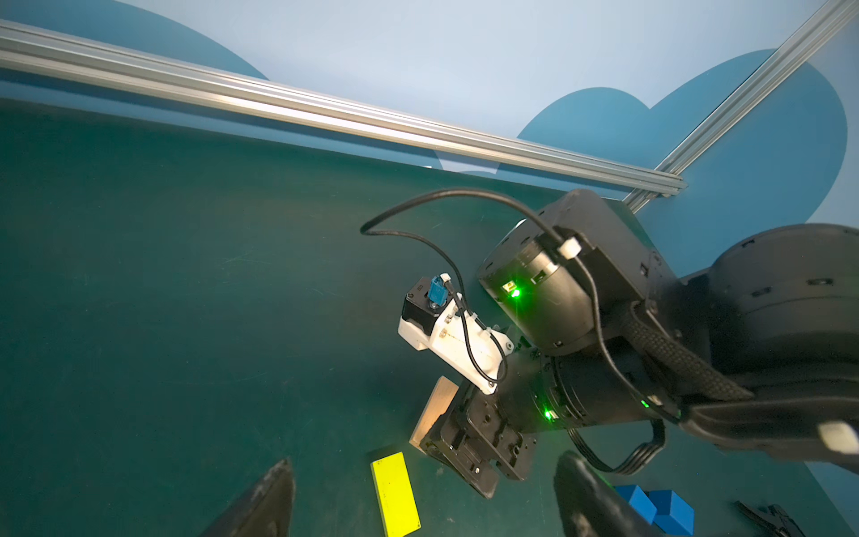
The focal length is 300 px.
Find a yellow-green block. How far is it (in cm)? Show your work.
Position in the image: (395, 515)
Edge pixels: (378, 500), (412, 491)
Size in pixels = √((412 − 378)² + (500 − 491)²) = 35 px
Actual size ≈ 3.0 cm
Distance from the camera = focal length × actual size ÷ size in pixels = 300 × 3.0 ÷ 35 = 25.7 cm
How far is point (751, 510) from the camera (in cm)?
39.8
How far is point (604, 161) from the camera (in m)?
0.601
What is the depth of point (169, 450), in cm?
24.3
